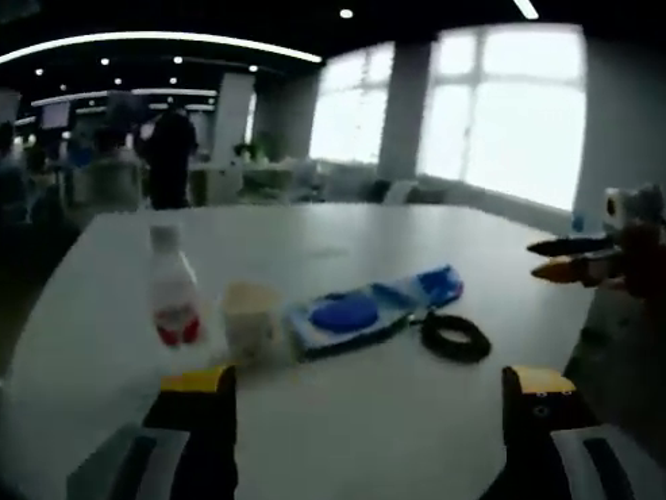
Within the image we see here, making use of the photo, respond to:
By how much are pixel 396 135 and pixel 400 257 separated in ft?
9.538

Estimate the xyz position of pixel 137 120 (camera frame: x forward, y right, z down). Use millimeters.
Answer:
(2499, -2323, -1460)

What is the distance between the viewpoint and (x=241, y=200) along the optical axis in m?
3.253

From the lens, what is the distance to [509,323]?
0.450m

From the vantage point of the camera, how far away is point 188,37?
2.806 m

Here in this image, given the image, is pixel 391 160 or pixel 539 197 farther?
pixel 391 160

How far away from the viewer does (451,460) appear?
0.656 ft

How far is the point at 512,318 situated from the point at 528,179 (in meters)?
2.212

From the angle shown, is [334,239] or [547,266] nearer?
[547,266]

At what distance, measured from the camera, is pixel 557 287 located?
645mm

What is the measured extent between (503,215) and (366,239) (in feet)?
6.667

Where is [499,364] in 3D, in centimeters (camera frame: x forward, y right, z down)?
(34.0, 23.6, 16.8)

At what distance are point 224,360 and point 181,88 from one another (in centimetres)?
654.8

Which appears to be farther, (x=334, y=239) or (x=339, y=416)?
(x=334, y=239)

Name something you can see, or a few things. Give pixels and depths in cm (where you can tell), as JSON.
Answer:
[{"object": "white counter", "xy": [327, 473], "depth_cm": 19.1}, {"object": "black coiled cable", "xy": [455, 335]}, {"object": "pale cup", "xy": [249, 322], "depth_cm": 29.2}, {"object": "blue packet", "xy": [437, 288], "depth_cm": 54.1}, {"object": "flat clear pouch", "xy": [350, 314]}, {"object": "small clear bottle", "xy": [172, 289]}]

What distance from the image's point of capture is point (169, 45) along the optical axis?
3189 mm

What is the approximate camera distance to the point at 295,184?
292.8cm

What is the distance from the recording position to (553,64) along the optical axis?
1.562 m
